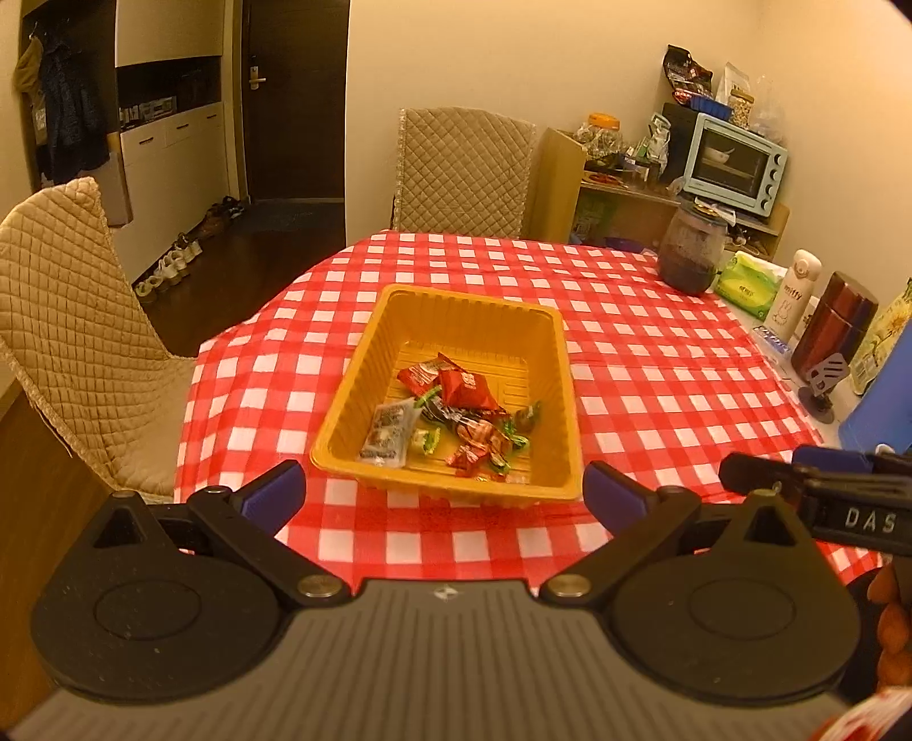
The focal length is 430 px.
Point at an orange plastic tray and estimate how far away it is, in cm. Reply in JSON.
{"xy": [514, 343], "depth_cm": 52.3}
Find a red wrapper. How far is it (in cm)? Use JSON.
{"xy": [419, 377], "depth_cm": 44.9}
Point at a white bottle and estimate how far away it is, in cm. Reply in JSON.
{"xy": [793, 297], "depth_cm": 58.0}
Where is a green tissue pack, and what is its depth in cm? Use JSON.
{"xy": [748, 281], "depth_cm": 71.0}
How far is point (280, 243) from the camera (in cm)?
246.4
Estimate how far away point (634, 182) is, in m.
1.205
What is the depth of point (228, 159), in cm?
266.1
